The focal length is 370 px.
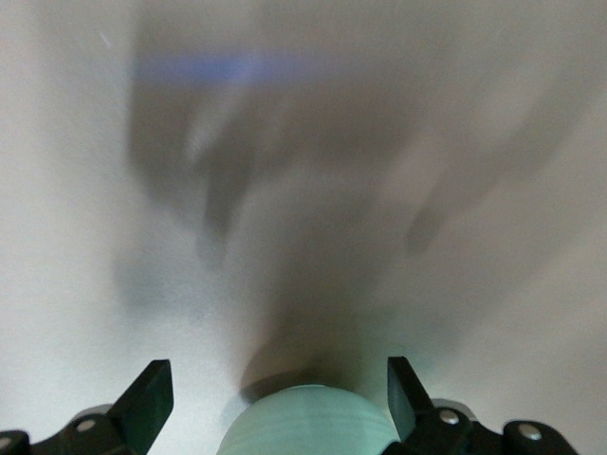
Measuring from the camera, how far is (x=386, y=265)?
0.587 ft

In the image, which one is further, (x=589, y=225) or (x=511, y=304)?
(x=511, y=304)

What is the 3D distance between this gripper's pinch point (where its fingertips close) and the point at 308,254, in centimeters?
5.0

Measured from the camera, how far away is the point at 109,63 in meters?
0.111

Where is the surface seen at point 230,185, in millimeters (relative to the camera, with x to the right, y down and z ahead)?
(-29, -17, 143)

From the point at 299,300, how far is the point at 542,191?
12.3 cm

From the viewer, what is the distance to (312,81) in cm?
12.0

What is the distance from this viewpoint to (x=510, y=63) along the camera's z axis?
120mm

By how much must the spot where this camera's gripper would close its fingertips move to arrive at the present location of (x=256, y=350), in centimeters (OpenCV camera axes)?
(-1.9, 1.3, 5.5)

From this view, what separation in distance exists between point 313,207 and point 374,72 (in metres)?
0.057

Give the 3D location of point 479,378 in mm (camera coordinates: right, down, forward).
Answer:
(124, 107, 260)

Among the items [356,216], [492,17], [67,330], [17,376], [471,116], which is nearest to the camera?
[492,17]

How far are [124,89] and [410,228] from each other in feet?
0.405

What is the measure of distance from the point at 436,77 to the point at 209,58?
0.242 feet

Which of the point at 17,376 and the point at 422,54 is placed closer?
the point at 422,54

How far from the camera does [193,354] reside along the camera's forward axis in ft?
0.713

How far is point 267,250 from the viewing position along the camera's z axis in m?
0.167

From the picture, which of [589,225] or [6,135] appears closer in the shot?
[6,135]

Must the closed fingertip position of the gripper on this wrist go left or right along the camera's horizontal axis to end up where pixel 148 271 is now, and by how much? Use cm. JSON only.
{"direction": "left", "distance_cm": 6.3}

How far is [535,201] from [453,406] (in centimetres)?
17.2

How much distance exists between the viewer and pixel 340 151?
13.7cm

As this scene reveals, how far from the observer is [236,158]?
13.6 cm

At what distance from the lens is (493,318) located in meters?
0.214

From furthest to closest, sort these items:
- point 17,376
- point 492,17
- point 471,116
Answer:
point 17,376
point 471,116
point 492,17

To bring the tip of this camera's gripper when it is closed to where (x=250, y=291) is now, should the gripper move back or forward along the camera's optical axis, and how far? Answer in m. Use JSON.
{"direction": "forward", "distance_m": 0.020}

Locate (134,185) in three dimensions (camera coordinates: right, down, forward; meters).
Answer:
(-0.066, -0.017, 0.140)

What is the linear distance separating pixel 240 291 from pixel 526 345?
189 millimetres
